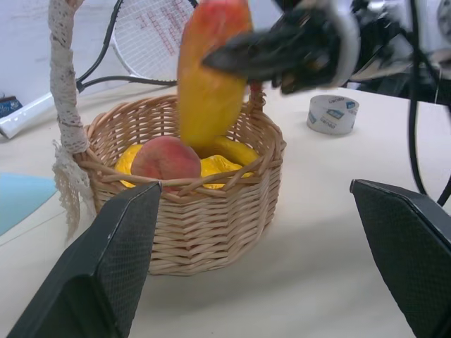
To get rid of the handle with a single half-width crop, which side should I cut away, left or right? Left.
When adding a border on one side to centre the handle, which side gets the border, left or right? Left.
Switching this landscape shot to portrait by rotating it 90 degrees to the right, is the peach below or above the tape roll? Above.
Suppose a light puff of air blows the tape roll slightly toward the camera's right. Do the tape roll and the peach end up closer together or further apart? Further apart.
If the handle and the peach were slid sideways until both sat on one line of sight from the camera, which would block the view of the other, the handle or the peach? The peach.
